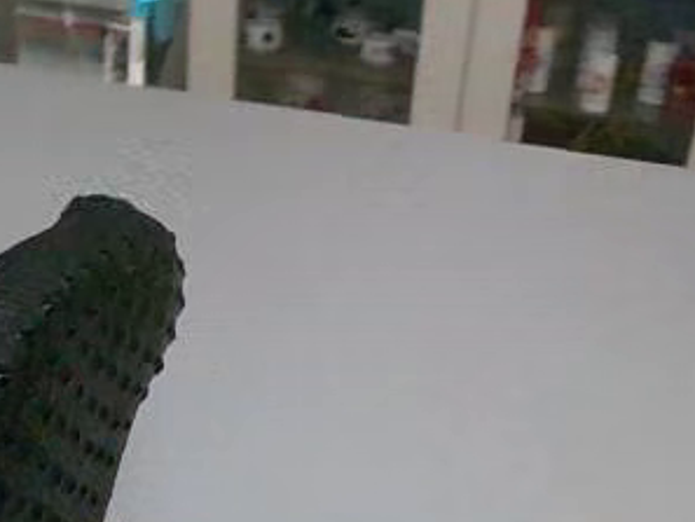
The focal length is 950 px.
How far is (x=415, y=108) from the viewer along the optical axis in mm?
1103

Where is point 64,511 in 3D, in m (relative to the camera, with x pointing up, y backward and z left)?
(-0.020, -0.079, 0.023)

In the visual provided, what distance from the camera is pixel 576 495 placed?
1.125 feet

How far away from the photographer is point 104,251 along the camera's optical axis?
0.298 feet

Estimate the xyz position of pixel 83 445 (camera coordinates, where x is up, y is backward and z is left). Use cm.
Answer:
(-1.5, -8.3, 2.2)

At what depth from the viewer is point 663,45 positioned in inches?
41.13

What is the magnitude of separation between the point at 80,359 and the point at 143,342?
16mm

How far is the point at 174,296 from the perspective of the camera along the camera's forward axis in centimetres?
11.0

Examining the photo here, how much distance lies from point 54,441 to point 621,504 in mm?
296

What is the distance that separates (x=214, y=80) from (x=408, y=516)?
84.9 centimetres

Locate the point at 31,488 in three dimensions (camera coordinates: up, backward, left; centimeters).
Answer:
(-1.7, -7.4, 2.4)

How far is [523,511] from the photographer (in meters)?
0.334

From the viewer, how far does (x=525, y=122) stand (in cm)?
111.8

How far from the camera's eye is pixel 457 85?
42.73 inches

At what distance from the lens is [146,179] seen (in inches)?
22.02
